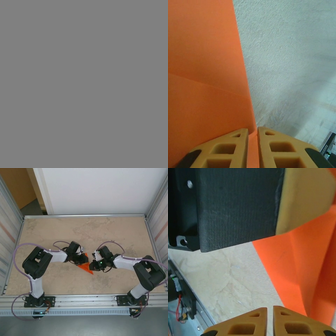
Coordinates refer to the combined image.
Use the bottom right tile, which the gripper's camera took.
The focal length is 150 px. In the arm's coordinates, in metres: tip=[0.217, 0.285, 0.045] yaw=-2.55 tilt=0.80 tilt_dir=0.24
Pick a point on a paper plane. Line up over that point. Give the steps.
Paper plane: at (316, 271)
Where the gripper would land: (302, 295)
Offset right in the image ≈ 0.012 m
Offset up in the image ≈ 0.022 m
Image right, in the arm's axes = (cos(yaw), sin(yaw)) = (cos(-2.55), sin(-2.55)) = (-0.830, -0.558)
Image up, in the arm's axes = (-sin(yaw), cos(yaw)) = (0.558, -0.830)
Move = offset right × image right + offset up × image up = 0.012 × (-0.830, -0.558) + 0.022 × (0.558, -0.830) = (0.002, -0.025) m
Goal = tip + move = (0.217, 0.285) + (0.002, -0.025) = (0.219, 0.260) m
Length of the move = √(0.002² + (-0.025)²) = 0.025 m
Lined up to begin with (within 0.02 m)? 0.025 ≥ 0.02, so no
